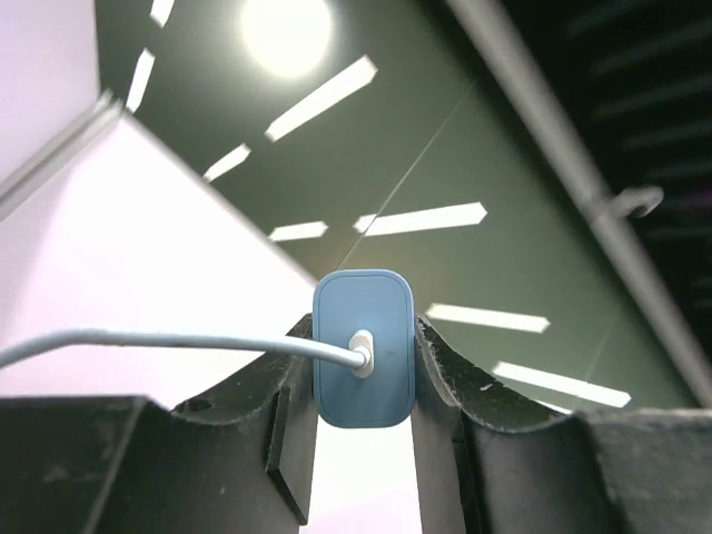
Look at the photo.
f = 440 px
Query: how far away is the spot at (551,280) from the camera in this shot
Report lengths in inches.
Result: 44.1 inches
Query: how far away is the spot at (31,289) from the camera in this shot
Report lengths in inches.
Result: 25.1 inches
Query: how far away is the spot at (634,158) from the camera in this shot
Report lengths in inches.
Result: 57.6 inches
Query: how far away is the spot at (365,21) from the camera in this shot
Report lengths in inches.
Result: 34.0 inches
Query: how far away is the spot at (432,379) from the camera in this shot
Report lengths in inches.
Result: 3.5 inches
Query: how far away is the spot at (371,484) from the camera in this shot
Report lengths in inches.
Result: 32.2 inches
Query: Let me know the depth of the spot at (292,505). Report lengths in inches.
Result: 3.6 inches
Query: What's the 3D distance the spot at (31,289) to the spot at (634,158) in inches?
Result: 66.5 inches
